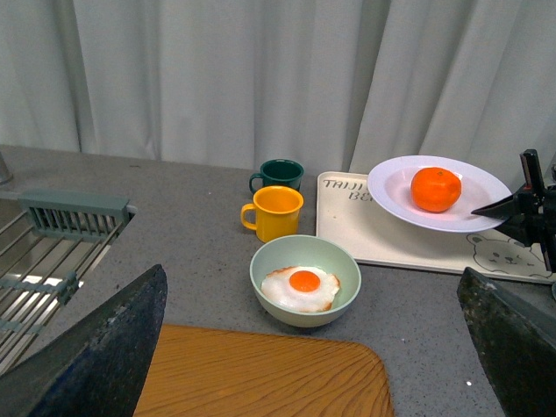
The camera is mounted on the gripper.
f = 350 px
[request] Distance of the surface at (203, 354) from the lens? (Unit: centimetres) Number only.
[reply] 37.2
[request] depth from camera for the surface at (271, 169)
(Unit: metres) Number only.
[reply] 0.640
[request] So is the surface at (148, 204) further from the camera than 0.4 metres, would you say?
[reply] yes
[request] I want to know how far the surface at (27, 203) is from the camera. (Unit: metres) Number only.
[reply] 0.631
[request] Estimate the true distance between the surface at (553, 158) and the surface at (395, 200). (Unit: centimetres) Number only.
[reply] 37.2
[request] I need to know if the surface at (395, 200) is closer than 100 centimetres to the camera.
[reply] yes
